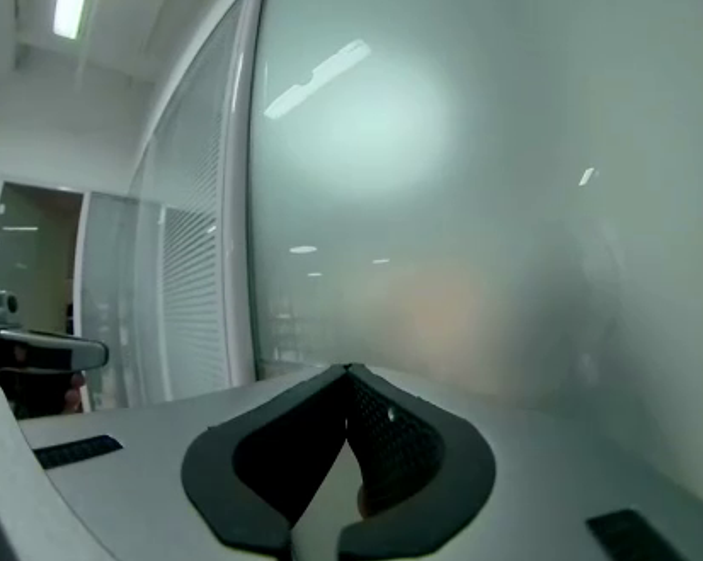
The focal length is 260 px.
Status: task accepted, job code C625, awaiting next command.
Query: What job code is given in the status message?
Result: The job code given is C625.
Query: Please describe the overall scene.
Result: The view is from a camera behind a black gripper, over a pale surface in an indoor space. A large, hazy, greenish translucent panel with light reflections fills much of the background. To the left are horizontal blinds, a doorway and part of a hand near a dark device.
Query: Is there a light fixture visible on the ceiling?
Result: Yes, a lit fixture is visible on the ceiling at the upper left.
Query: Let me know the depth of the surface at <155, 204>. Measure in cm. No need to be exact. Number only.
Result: 95
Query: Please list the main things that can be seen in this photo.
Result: The photo shows a black gripper, a pale flat surface, a large translucent panel, a section with horizontal blinds, a ceiling light, a doorway and part of a hand near a dark device.
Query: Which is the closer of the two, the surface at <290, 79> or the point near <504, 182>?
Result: point near <504, 182>
